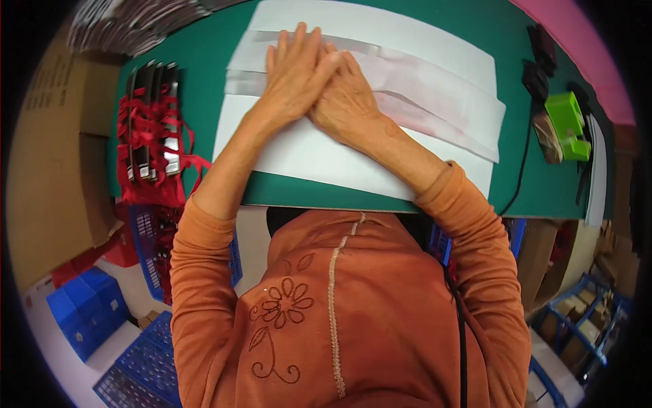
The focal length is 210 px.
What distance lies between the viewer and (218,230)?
0.226 m

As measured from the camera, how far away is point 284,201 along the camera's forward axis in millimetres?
296

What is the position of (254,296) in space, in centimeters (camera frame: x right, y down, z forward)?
(-8.1, 10.1, 20.5)

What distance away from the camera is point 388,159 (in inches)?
9.12

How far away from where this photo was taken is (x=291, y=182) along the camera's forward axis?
0.290m

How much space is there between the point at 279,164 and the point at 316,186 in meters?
0.061

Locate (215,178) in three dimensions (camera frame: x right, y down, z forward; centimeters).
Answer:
(-12.6, -3.0, 21.1)

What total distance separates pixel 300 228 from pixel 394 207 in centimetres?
17.8

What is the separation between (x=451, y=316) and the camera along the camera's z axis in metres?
0.149

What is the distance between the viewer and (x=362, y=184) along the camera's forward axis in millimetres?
280

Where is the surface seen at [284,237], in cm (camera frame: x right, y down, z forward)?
(-8.2, 6.1, 39.1)

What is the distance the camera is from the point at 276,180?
291 millimetres

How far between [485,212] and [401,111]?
0.571ft

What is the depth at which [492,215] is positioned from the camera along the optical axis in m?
0.201

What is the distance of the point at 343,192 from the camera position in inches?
11.32
